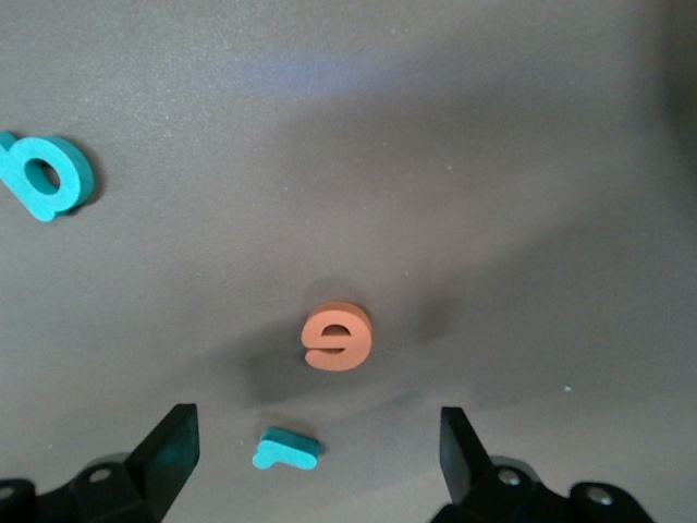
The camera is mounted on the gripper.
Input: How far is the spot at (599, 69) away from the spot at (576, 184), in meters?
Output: 0.034 meters
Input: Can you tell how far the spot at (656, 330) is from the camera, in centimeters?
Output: 15.3 centimeters
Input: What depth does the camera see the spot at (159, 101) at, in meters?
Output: 0.132 meters
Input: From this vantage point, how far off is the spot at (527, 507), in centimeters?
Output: 9.5 centimeters
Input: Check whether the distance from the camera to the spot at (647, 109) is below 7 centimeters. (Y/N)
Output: N
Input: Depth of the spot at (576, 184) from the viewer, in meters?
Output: 0.136 meters
